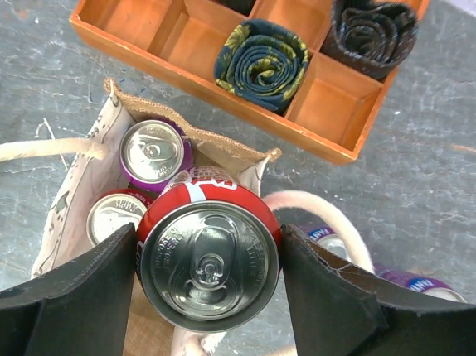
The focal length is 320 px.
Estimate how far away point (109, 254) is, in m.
0.11
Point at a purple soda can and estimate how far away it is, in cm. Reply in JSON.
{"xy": [153, 151], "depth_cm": 27.2}
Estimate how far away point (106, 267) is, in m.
0.10
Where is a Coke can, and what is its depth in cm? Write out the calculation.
Position in the image: (209, 236)
Edge pixels: (160, 313), (257, 196)
Apparent size = √((257 - 160)² + (313 - 196)²) = 152 px
True size ≈ 6.0 cm
Depth = focal length × true size / apparent size = 320 × 6.0 / 152 = 12.6 cm
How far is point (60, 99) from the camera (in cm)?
38.5
